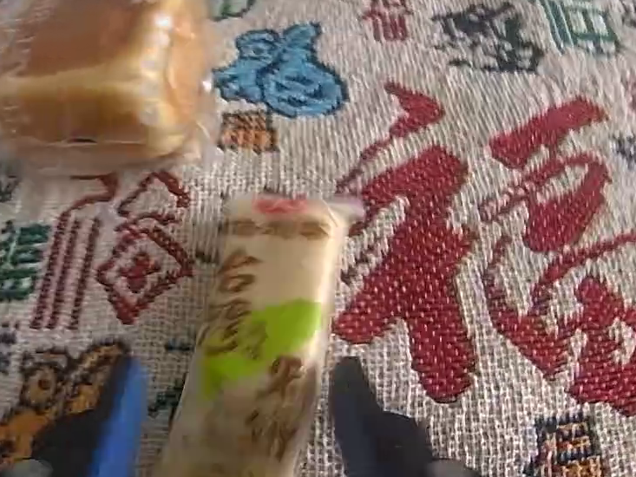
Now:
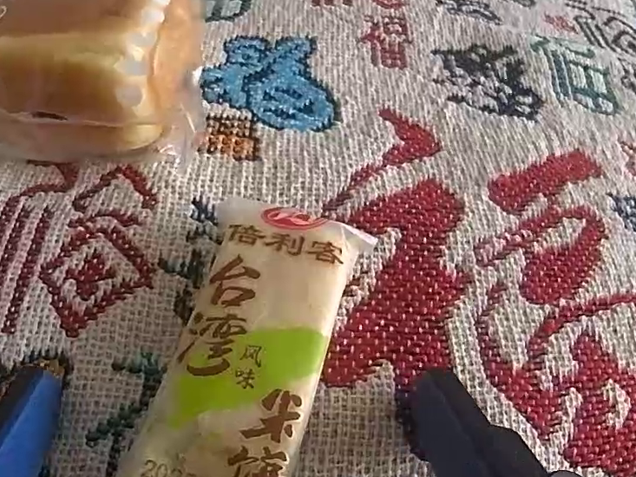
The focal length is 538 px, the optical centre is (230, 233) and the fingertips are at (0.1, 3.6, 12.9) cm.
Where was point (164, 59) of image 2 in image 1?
[177, 73]
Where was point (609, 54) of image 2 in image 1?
out of view
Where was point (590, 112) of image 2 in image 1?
[591, 56]
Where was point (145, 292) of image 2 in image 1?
[186, 281]
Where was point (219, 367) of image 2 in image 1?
[232, 344]
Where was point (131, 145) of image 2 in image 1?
[161, 152]
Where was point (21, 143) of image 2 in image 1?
[63, 164]
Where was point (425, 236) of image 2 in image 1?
[432, 200]
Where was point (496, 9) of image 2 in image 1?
out of view
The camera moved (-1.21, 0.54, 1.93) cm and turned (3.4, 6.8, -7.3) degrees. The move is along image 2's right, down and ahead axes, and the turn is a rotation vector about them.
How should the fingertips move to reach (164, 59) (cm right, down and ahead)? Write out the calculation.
Match in image 1: (177, 73)
Lens distortion: small
Without the rotation = (177, 73) rotated by (-3.4, -6.8, 7.3) degrees = (132, 95)
Parallax in y = 95 − 59 = 36 px
Pixels from centre = 95 − 233 = -138 px
Depth = (focal length × move down − pixels from centre × move ahead) ÷ parallax = (538 × 0.54 − (-138) × 1.93) ÷ 36 = (290.52 − (-266.34)) ÷ 36 = 556.86 ÷ 36 = 15.5 cm
Right of the camera ≈ -2.0 cm
Down from the camera ≈ -5.2 cm
From the fingertips = (right, down, depth) − fingertips = (-2.0, -5.2, 15.5) − (0.1, 3.6, 12.9) = (-2.1, -8.8, 2.6) cm
If I closed now, would that point be between the fingertips? no
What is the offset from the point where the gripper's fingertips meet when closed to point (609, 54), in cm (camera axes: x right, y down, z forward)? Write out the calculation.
Match in image 1: out of view, so can't triangulate
Estimated depth ≈ 20.4 cm
Right of the camera ≈ 18.5 cm
Down from the camera ≈ -8.7 cm
From the fingertips = (right, down, depth) − fingertips = (18.5, -8.7, 20.4) − (0.1, 3.6, 12.9) = (18.4, -12.3, 7.5) cm
If I closed now, would that point be between the fingertips? no
